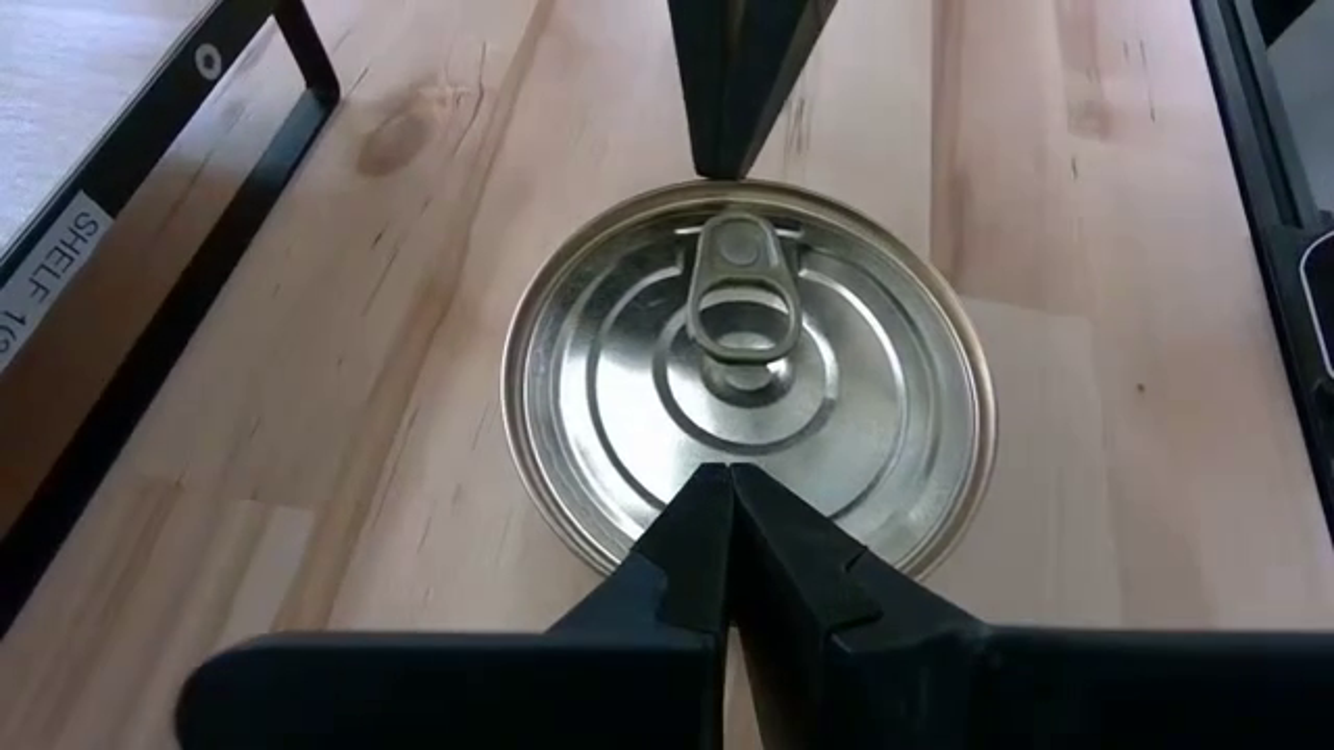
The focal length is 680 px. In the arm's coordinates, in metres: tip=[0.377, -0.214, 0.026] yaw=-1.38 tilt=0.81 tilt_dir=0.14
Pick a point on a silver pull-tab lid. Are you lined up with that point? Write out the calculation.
Silver pull-tab lid: pixel (740, 376)
Going straight down, the gripper lands at: (711, 547)
Error right in the picture ≈ 0.001 m
Error up in the picture ≈ 0.022 m
Picture right, in the arm's axes = (cos(yaw), sin(yaw)) = (cos(-1.38), sin(-1.38)) = (0.190, -0.982)
Picture up, in the arm's axes = (-sin(yaw), cos(yaw)) = (0.982, 0.190)
Move = error right × picture right + error up × picture up = 0.001 × (0.190, -0.982) + 0.022 × (0.982, 0.190) = (0.022, 0.003) m
Goal = tip + move = (0.377, -0.214) + (0.022, 0.003) = (0.399, -0.211) m
Length of the move = √(0.022² + 0.003²) = 0.022 m
Lined up (within 0.02 m)? 0.022 ≥ 0.02, so no
